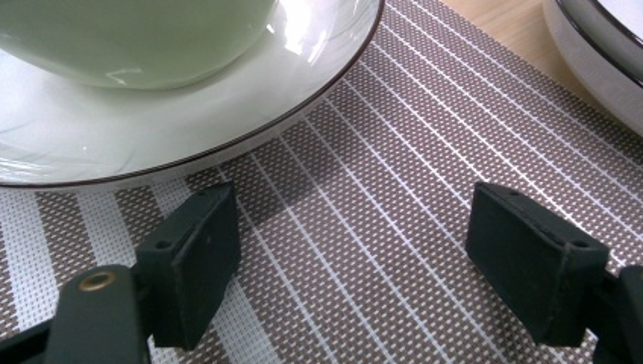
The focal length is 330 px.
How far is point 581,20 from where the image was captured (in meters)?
0.109

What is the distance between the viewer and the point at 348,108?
0.439 feet

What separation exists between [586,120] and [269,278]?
0.451 ft

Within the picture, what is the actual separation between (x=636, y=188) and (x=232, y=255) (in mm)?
140

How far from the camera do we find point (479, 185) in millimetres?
90

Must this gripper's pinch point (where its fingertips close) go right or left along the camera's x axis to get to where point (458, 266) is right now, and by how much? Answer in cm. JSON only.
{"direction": "right", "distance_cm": 3.3}

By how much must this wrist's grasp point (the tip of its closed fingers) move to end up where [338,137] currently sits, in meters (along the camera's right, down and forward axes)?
(-0.003, -0.025, 0.013)

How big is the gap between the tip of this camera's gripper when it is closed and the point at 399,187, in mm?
19

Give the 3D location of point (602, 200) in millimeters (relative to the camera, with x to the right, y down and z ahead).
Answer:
(98, 7, 113)

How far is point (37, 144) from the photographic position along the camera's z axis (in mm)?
115

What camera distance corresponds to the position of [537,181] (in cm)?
11.7

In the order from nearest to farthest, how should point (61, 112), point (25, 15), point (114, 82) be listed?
point (25, 15) < point (114, 82) < point (61, 112)

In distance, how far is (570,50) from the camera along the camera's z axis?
11.8 cm

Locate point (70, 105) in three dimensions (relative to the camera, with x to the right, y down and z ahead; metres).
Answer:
(-0.100, -0.030, 0.129)

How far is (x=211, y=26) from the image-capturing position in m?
0.097

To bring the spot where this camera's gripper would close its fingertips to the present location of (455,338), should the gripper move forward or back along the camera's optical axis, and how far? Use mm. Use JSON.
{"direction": "back", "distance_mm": 22}

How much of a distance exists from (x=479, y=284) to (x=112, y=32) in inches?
4.86

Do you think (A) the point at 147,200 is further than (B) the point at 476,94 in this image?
No

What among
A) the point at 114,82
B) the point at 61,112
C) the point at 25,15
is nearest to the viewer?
the point at 25,15

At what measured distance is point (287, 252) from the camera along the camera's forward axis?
104 mm

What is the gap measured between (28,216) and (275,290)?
0.089 m

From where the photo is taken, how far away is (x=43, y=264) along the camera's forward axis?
0.334 feet

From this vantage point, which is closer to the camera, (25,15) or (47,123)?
(25,15)

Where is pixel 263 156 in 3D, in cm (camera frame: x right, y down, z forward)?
(-2.2, -0.9, 12.2)

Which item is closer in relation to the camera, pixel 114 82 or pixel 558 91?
pixel 114 82

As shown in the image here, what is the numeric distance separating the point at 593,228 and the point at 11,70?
22.6 cm

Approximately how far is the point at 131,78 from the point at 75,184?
0.040 m
